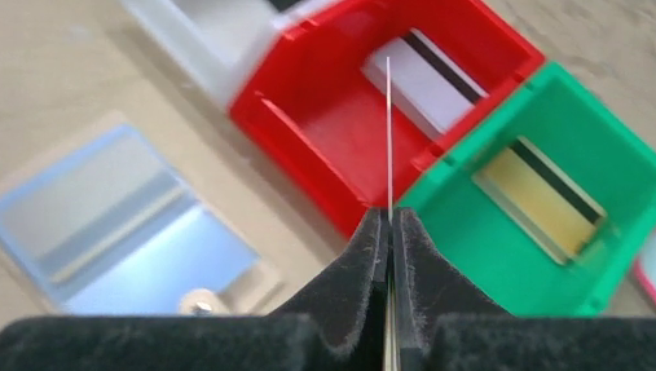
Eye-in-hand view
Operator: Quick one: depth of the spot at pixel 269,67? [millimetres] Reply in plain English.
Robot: The estimated depth of the spot at pixel 269,67 from the camera is 347 millimetres.
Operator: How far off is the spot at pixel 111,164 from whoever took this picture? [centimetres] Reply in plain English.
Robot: In this image, the depth of the spot at pixel 111,164 is roughly 36.8 centimetres.
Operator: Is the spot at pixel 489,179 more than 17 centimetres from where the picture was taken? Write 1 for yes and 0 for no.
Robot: 1
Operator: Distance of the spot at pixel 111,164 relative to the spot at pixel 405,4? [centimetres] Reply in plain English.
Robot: Measured point to point, the spot at pixel 405,4 and the spot at pixel 111,164 are 22.8 centimetres apart.
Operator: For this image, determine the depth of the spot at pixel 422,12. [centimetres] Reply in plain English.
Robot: The camera sees the spot at pixel 422,12 at a depth of 41.9 centimetres.
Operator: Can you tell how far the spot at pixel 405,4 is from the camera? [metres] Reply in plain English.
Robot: The distance from the camera to the spot at pixel 405,4 is 0.404 metres.
